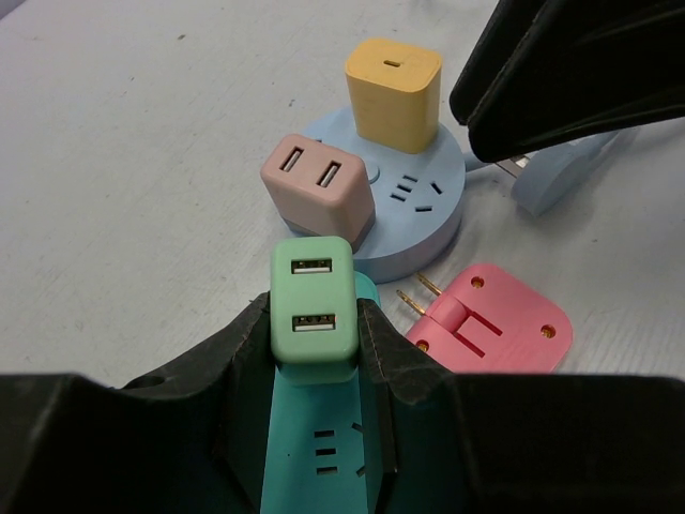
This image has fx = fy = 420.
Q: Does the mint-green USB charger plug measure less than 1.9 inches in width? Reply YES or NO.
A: YES
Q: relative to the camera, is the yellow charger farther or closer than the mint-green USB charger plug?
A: farther
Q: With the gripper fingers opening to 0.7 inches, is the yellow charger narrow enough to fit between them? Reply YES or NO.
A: NO
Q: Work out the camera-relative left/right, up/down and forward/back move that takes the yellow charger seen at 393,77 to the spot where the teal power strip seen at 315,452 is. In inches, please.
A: left: 1.3 inches, down: 5.9 inches, back: 1.5 inches
